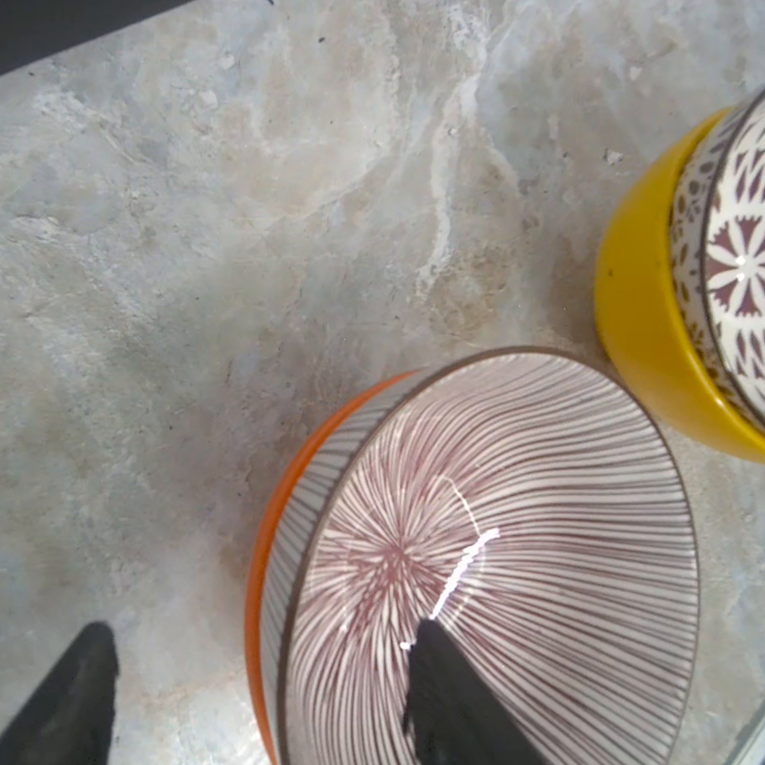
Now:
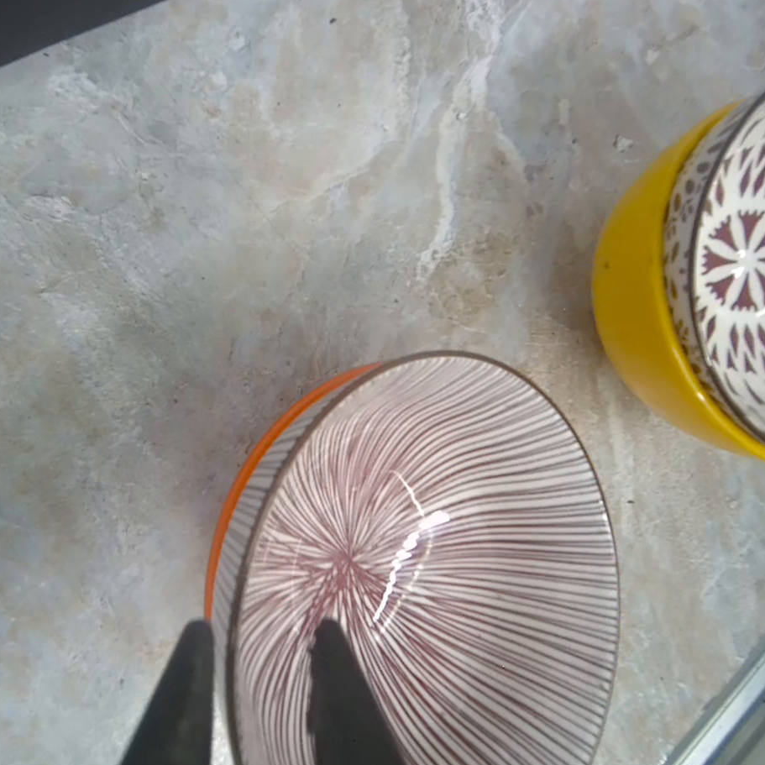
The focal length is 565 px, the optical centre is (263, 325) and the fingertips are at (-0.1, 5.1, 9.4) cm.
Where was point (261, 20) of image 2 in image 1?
[250, 40]
